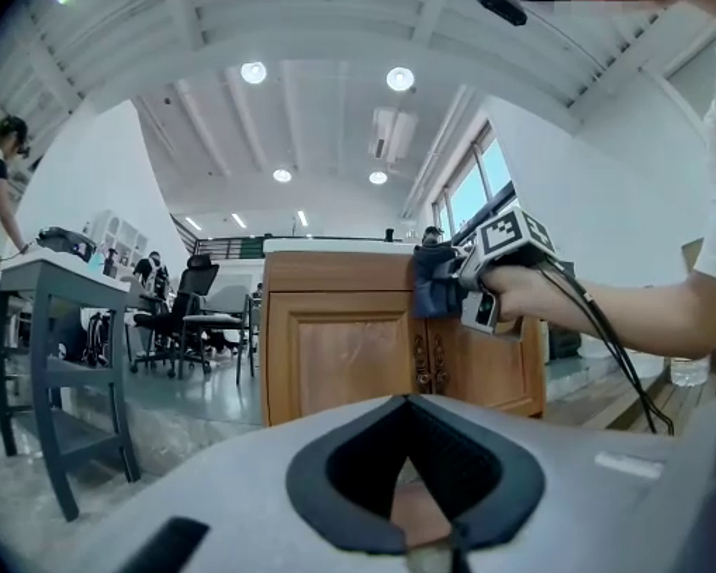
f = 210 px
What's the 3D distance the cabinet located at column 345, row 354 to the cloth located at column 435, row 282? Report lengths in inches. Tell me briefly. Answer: 7.8 inches or so.
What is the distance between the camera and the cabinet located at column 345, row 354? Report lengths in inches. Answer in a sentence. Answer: It's about 13.8 inches away.
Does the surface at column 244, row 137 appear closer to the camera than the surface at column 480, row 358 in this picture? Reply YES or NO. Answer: NO
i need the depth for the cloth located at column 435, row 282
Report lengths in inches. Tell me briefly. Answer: About 13.7 inches.
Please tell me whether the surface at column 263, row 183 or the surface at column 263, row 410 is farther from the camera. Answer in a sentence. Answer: The surface at column 263, row 183 is the more distant one.
